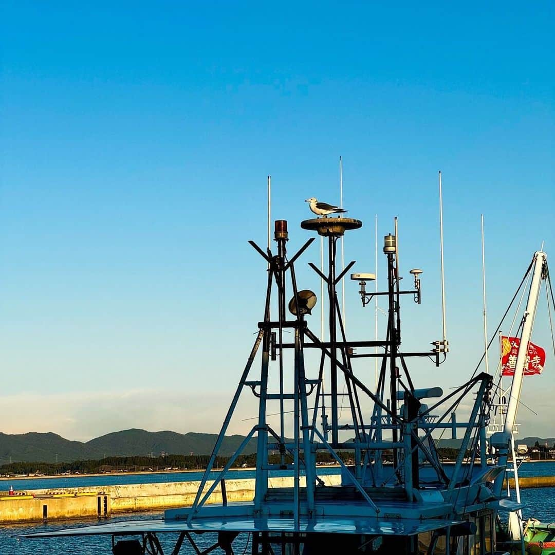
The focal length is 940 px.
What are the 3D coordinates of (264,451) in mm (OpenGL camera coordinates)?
(-297, -3959, -21375)

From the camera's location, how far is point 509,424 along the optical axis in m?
42.8

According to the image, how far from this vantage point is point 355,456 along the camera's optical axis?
26.9 metres

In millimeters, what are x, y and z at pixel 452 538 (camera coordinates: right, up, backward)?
(3849, -5748, -20719)

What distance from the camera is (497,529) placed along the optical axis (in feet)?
111

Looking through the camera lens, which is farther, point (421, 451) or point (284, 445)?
point (421, 451)

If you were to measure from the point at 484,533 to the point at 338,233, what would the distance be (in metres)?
8.44

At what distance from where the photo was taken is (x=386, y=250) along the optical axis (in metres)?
30.7

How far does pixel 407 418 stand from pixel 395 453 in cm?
624

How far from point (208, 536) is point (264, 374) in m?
57.4

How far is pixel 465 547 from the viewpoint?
71.6ft

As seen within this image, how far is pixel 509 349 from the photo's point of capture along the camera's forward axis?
45.8 metres

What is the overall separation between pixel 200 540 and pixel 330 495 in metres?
50.7

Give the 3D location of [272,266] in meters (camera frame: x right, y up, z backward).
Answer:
(-0.11, 0.25, -21.98)

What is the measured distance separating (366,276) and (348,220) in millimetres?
6938

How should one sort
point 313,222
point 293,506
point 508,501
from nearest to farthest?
1. point 293,506
2. point 313,222
3. point 508,501

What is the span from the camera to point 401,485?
26344 millimetres

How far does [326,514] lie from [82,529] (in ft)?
16.9

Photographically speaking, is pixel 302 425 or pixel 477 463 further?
pixel 477 463

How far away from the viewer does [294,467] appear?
65.2 ft

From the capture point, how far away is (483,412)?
24234 mm

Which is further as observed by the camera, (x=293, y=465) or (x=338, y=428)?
(x=338, y=428)

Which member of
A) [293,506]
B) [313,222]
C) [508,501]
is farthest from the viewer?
[508,501]
